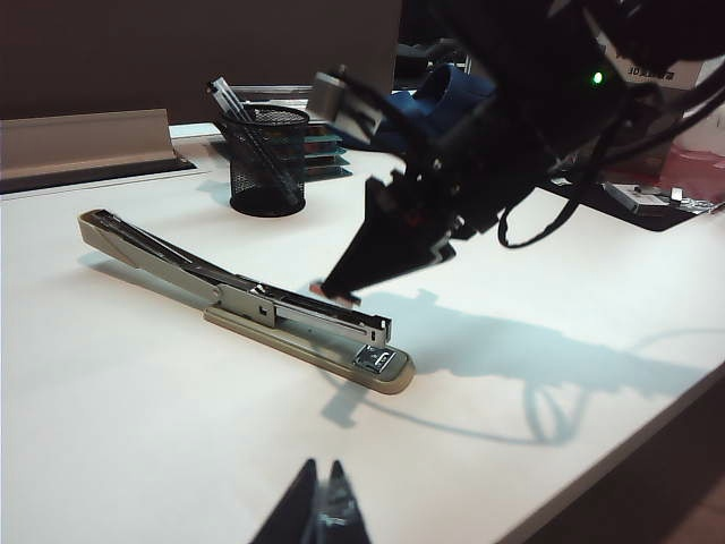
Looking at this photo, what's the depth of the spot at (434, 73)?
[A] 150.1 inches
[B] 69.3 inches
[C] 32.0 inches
C
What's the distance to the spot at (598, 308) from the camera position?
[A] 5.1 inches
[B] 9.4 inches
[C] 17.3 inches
C
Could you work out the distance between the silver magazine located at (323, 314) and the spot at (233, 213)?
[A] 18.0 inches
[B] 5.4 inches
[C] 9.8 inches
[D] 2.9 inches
C
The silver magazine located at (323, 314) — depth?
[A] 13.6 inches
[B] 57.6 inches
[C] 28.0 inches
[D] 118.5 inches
A
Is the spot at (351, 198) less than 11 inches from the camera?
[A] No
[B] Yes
A
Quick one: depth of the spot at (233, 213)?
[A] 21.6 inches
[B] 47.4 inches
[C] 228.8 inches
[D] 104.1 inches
A
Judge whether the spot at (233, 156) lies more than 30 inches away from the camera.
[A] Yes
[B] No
B
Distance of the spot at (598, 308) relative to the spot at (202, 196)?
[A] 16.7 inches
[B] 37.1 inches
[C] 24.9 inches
A
